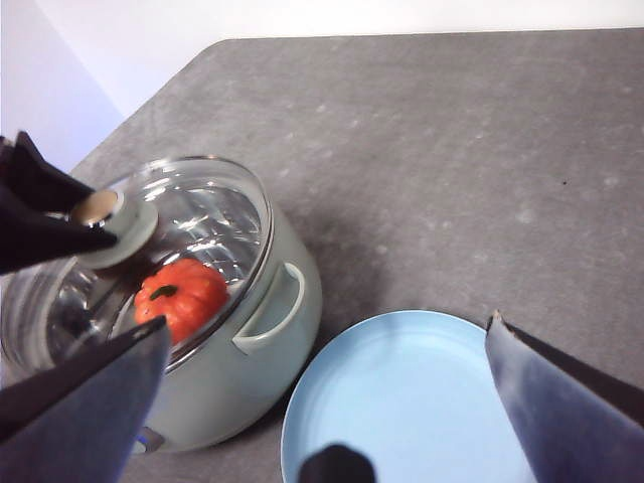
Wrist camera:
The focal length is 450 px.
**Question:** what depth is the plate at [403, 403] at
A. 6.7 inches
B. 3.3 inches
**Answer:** B. 3.3 inches

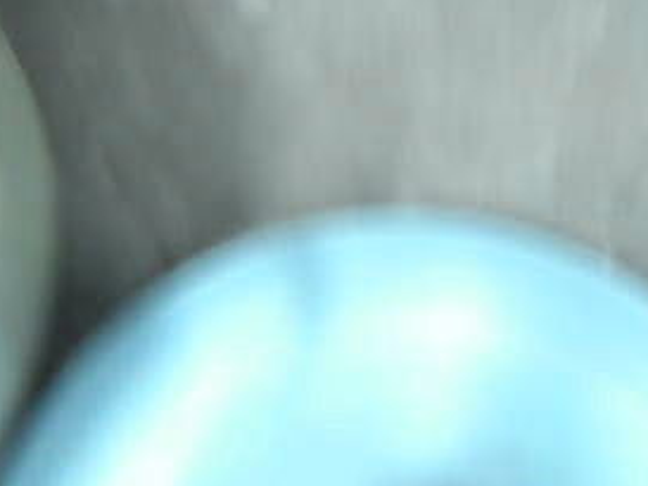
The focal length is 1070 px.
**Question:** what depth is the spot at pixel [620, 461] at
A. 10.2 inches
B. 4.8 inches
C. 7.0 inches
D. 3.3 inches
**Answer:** A. 10.2 inches

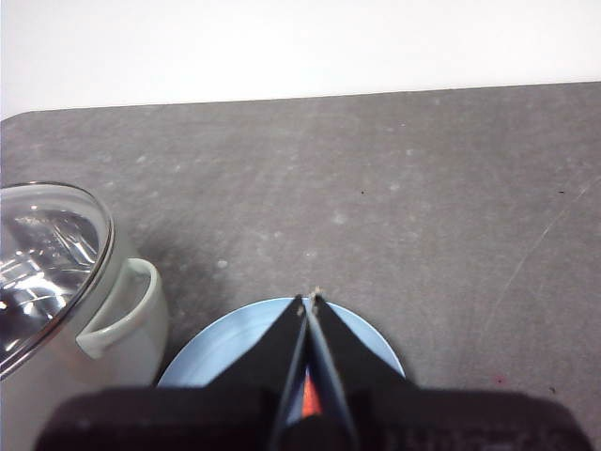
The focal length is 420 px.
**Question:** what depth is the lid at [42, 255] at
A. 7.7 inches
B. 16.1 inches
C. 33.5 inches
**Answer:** B. 16.1 inches

